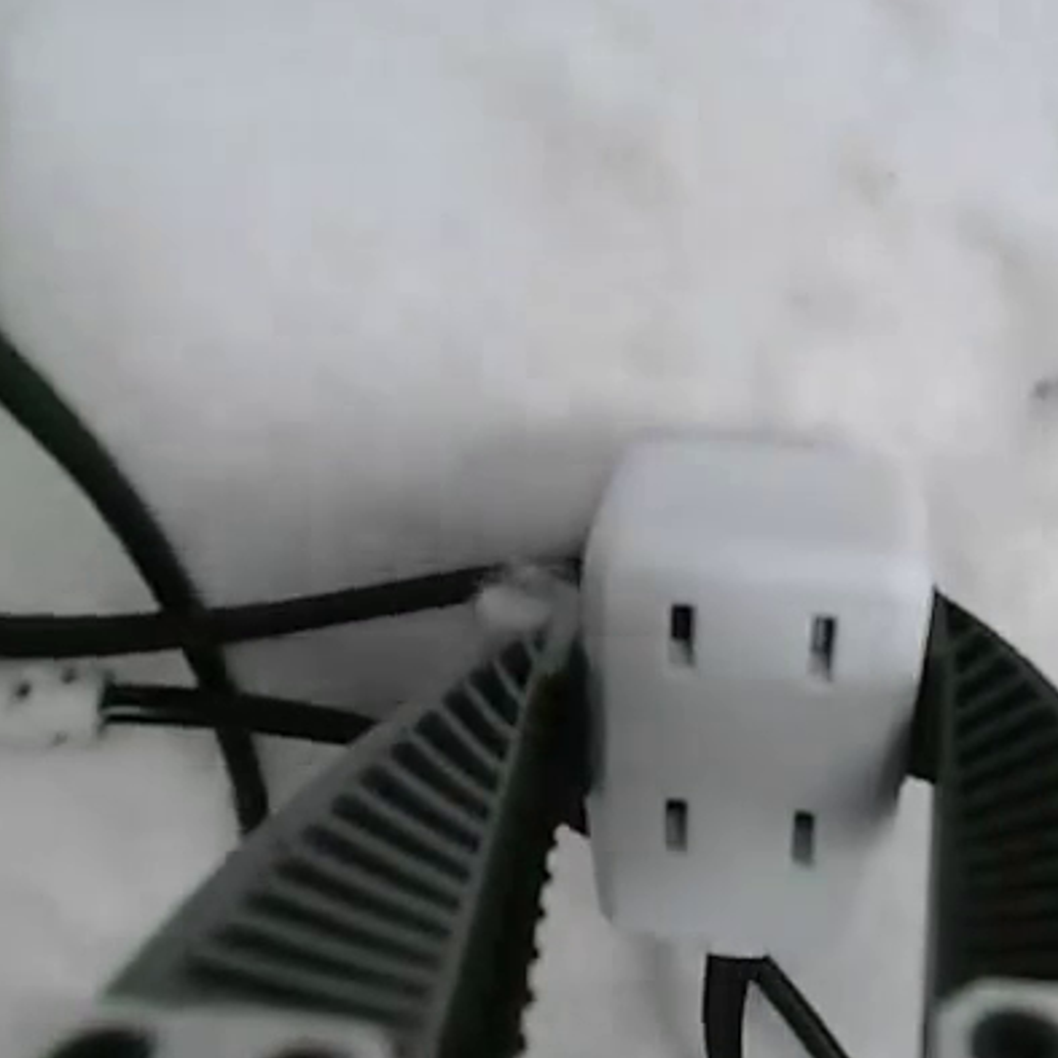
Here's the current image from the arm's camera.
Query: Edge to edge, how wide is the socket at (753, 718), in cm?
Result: Roughly 3.1 centimetres.
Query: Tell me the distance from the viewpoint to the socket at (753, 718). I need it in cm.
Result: I'd say 11.7 centimetres.
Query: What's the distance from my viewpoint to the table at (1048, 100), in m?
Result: Looks like 0.119 metres.
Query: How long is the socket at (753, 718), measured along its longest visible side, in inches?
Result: Roughly 2.1 inches.
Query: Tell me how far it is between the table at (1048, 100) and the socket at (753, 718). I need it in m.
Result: The distance is about 0.067 metres.
